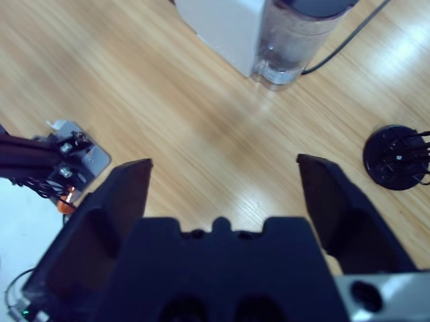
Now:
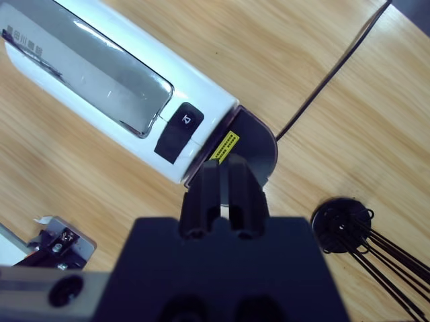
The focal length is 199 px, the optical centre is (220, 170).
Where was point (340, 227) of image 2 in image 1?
[398, 157]
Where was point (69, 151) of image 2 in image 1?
[107, 52]
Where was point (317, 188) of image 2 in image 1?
[371, 115]
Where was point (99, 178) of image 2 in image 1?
[132, 82]
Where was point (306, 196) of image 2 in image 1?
[359, 122]
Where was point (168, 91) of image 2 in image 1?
out of view
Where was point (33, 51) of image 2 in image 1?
out of view
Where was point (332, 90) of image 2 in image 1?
[381, 22]
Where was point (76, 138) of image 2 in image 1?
[118, 40]
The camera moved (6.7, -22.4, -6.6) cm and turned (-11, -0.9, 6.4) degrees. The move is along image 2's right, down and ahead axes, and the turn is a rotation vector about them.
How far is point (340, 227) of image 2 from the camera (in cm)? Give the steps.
In image 1: (398, 157)
Lens distortion: small
Corrected for the turn = (398, 157) rotated by (11, 0.9, -6.4) degrees = (407, 96)
Parallax in y = 96 - 227 = -131 px
Pixels from centre = 96 - 170 = -74 px
Depth = (focal length * move down - pixels from centre * move ahead) / parallax = (199 * (-22.4) - (-74) * (-6.6)) / (-131) = (-4457.6 - 488.4) / (-131) = -4946 / (-131) = 37.8 cm
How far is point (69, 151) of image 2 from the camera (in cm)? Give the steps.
In image 1: (107, 52)
Lens distortion: small
Corrected for the turn = (107, 52) rotated by (11, 0.9, -6.4) degrees = (79, 11)
Parallax in y = 11 - 151 = -140 px
Pixels from centre = 11 - 170 = -159 px
Depth = (focal length * move down - pixels from centre * move ahead) / parallax = (199 * (-22.4) - (-159) * (-6.6)) / (-140) = (-4457.6 - 1049.4) / (-140) = -5507 / (-140) = 39.3 cm
